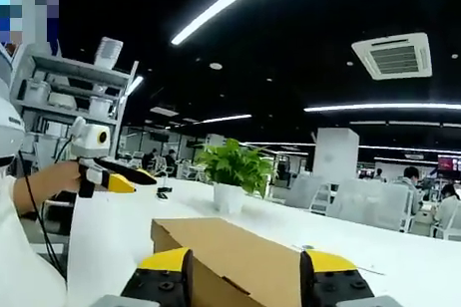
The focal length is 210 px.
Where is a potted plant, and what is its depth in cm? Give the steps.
Location: (236, 168)
Endpoints: (214, 183), (268, 161)
Apparent size = sqrt((268 - 214)**2 + (183 - 161)**2) = 58 px
Physical size ~ 25.7 cm
Depth = focal length * physical size / apparent size = 210 * 25.7 / 58 = 93.1 cm
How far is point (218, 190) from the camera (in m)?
0.934
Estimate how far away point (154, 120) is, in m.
5.283
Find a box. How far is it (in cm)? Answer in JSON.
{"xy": [245, 273], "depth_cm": 21.0}
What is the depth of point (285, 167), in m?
5.440
